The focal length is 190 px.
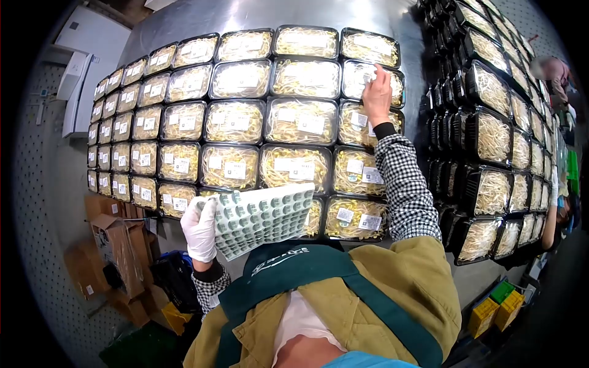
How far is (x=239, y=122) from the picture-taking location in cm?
45.9

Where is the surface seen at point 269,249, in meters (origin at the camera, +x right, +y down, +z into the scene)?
(-0.107, 0.191, 0.547)

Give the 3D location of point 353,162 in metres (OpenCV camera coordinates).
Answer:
(0.122, -0.060, 0.467)

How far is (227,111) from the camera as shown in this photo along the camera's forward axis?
0.459 metres

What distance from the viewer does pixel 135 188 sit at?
0.502 metres

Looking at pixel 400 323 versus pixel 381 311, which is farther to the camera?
pixel 381 311

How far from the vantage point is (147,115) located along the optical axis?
0.457 meters

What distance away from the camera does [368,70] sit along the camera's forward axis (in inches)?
16.97

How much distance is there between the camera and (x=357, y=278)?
0.262m

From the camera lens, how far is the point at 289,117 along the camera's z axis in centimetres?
45.0

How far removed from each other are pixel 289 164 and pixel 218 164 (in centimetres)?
19.6

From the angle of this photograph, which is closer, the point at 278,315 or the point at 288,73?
the point at 278,315

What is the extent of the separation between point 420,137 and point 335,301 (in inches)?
23.82

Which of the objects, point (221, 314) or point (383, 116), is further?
point (383, 116)

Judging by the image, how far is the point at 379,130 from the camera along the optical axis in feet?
1.329

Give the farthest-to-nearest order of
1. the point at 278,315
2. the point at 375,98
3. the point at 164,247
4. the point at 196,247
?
the point at 164,247
the point at 375,98
the point at 196,247
the point at 278,315

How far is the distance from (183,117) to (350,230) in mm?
589

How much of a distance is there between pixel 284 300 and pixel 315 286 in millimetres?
53

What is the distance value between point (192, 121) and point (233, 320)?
51.1 cm

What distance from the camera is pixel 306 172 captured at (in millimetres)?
467

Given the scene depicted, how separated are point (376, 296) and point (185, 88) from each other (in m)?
0.688

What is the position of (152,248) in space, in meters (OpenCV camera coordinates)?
(-1.601, 0.652, 1.439)

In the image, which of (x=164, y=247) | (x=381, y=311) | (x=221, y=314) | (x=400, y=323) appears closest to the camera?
(x=400, y=323)
